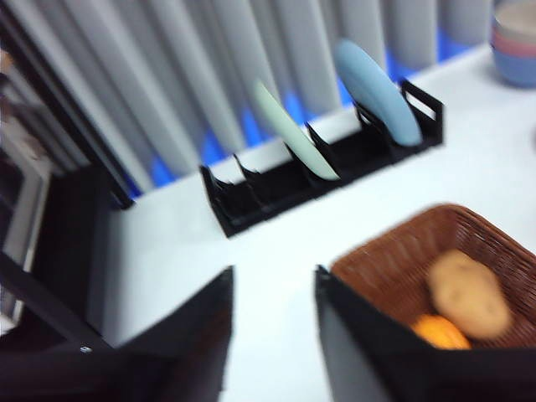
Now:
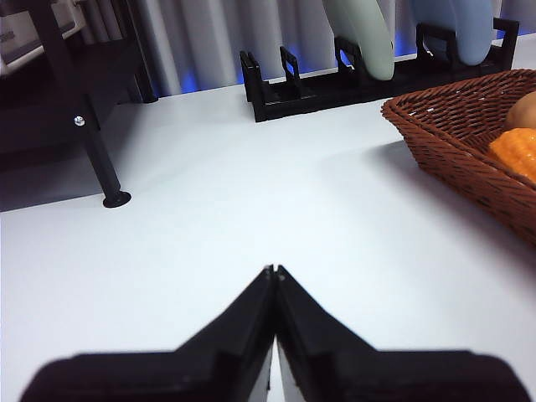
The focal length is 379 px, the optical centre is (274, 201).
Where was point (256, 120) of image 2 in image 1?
[226, 234]
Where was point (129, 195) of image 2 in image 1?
hidden
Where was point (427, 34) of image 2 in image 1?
[364, 114]
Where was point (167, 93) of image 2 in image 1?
[142, 192]
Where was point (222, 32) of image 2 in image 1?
[178, 132]
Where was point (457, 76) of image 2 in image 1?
[397, 155]
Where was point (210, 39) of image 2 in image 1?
[169, 140]
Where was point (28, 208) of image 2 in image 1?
hidden
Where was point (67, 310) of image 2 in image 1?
out of view
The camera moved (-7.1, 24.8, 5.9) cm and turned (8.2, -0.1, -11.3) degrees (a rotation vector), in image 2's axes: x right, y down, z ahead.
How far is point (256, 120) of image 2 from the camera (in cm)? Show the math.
Same point in image 1: (226, 234)
Lens distortion: small
With the camera's turn undone = (226, 234) rotated by (-8.2, 0.1, 11.3) degrees = (215, 279)
Shift in y = 279 - 120 = 159 px
Pixels from centre = 279 - 201 = 78 px
Depth = (focal length × move down - pixels from centre × move ahead) / shift = (379 × 24.8 - 78 × 5.9) / 159 = (9399.2 - 460.2) / 159 = 8939 / 159 = 56.2 cm
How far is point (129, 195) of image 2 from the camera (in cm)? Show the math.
Same point in image 1: hidden, so can't triangulate
Depth by eye ≈ 41.1 cm
